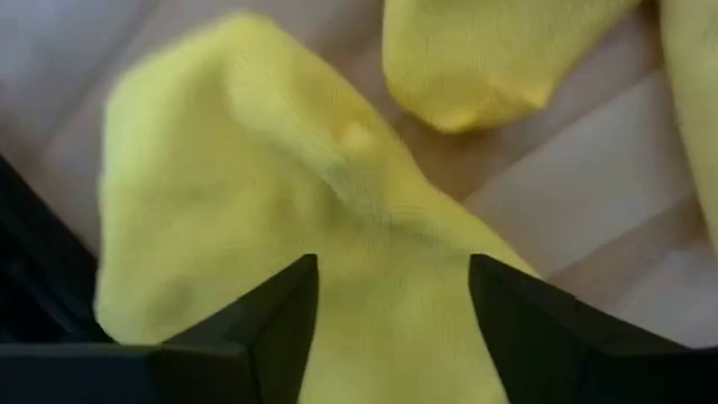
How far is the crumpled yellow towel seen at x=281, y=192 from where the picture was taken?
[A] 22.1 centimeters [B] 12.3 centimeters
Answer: B
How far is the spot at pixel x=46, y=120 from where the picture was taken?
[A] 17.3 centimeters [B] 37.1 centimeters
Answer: A
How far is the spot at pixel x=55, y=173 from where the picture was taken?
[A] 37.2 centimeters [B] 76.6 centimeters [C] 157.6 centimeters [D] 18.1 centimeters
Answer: D
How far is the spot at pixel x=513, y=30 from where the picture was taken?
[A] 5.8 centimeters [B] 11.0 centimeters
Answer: B
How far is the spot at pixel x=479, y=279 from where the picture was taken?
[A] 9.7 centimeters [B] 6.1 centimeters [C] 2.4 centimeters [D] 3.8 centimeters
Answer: A
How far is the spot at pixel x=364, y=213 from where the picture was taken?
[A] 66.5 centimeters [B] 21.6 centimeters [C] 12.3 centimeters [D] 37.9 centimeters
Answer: C
